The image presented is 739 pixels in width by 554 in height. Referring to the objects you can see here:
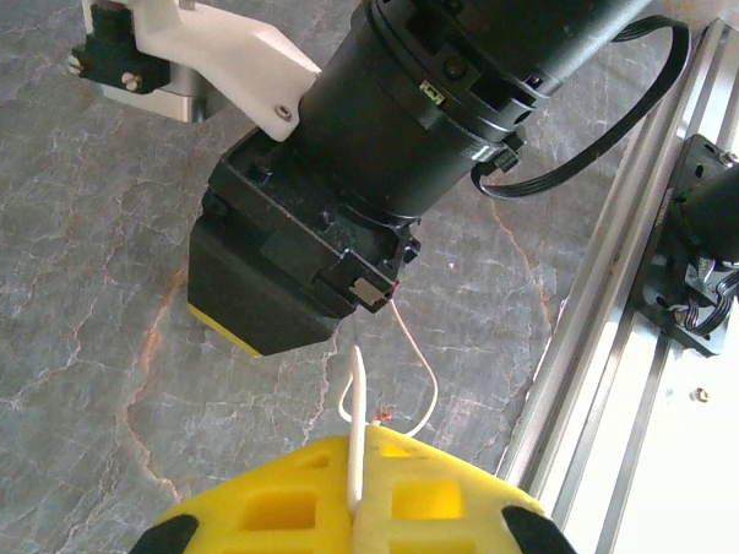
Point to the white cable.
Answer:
(357, 403)

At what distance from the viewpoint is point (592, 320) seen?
30.9 centimetres

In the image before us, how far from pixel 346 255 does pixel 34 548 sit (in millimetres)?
166

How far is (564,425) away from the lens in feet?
0.890

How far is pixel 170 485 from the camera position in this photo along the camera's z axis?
200mm

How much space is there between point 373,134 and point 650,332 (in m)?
0.276

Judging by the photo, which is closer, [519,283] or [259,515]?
[259,515]

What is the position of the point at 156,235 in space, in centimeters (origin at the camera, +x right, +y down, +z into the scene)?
(-10.7, -2.1, 23.8)

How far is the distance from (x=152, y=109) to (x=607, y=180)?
32.8 centimetres

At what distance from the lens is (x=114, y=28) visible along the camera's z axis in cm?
14.2

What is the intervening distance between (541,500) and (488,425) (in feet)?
0.147

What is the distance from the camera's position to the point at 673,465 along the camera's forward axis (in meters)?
0.288

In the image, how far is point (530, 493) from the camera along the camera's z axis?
25.0 cm

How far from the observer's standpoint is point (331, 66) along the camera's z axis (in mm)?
135

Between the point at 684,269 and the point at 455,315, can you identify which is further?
the point at 684,269

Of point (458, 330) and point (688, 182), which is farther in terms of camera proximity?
point (688, 182)

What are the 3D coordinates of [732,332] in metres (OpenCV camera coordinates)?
(0.260, 0.040, 0.349)

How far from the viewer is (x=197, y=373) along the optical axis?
0.220 metres
